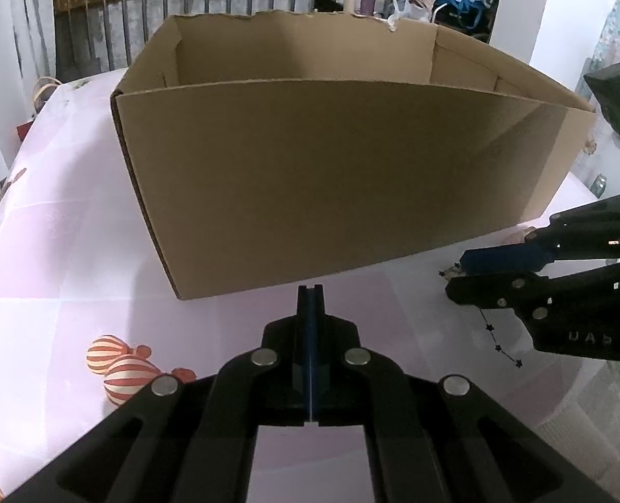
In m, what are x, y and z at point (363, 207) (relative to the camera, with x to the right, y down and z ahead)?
(0.025, -0.020, 0.143)

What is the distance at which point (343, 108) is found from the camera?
3.83 inches

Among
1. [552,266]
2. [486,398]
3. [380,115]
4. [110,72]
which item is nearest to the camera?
[486,398]

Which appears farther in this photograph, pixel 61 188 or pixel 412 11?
pixel 412 11

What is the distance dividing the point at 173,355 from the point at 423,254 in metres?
0.16

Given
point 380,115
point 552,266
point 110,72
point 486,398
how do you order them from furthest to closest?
1. point 110,72
2. point 552,266
3. point 380,115
4. point 486,398

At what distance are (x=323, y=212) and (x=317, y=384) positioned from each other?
0.08 metres

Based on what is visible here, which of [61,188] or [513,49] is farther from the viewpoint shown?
[513,49]

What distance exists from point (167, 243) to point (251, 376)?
75 millimetres

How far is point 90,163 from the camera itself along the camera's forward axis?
0.23 m

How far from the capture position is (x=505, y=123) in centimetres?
12.3

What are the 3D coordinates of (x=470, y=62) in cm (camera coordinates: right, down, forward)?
(16.7, -19.1, 25.3)

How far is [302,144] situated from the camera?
105 millimetres

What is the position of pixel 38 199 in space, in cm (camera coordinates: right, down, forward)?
(-23.3, -3.7, 19.5)

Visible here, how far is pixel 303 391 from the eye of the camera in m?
0.08

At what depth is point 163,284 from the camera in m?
0.16

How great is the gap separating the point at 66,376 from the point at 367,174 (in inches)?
7.04

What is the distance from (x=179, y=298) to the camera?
15.8cm

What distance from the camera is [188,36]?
0.22 meters

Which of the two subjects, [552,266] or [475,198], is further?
[552,266]

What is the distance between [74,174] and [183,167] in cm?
20.9

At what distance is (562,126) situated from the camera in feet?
0.46

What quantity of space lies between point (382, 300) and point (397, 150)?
86mm
